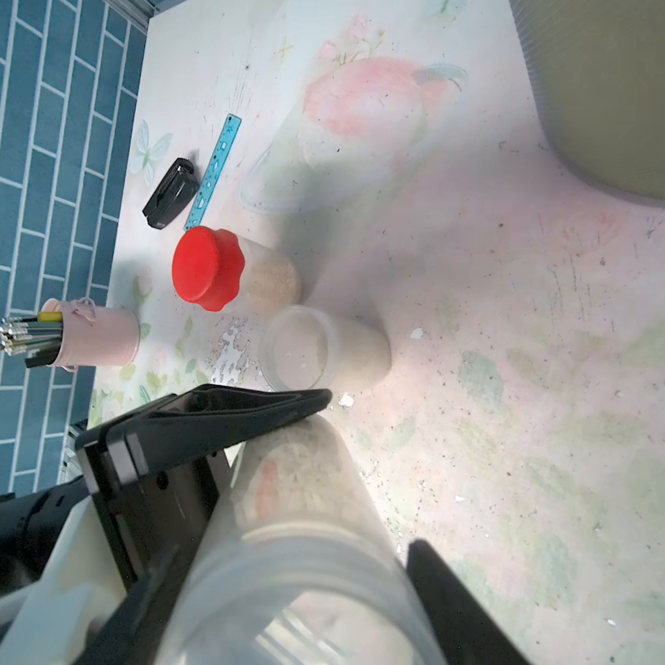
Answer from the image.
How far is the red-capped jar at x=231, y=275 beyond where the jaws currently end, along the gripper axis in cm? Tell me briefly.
26.3 centimeters more.
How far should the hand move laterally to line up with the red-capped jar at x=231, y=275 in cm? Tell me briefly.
Estimate: 5.1 centimeters left.
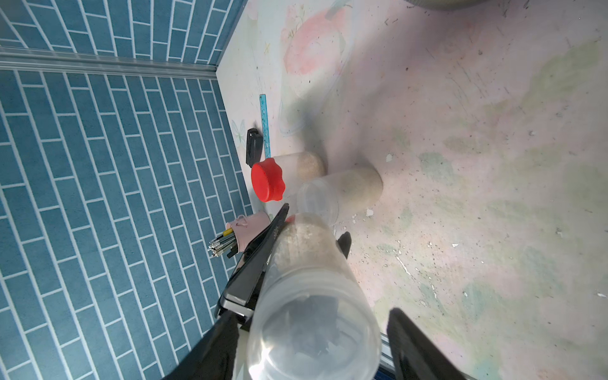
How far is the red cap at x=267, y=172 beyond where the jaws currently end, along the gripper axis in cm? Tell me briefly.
26.8 centimeters more.
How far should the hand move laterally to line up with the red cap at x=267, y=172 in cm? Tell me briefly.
Estimate: 6.8 centimeters left.
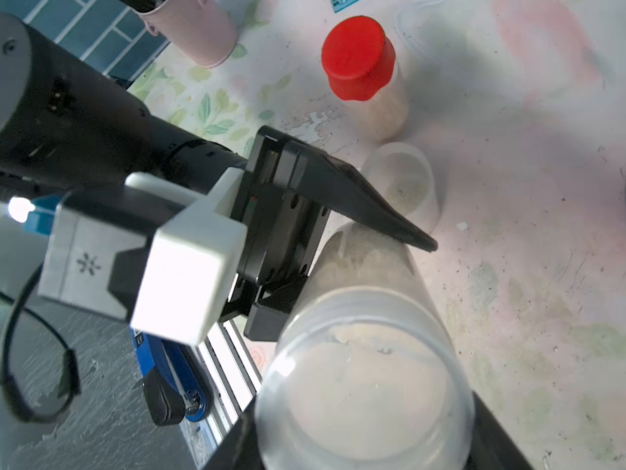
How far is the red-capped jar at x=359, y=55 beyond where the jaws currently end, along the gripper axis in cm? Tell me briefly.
27.8 centimeters more.
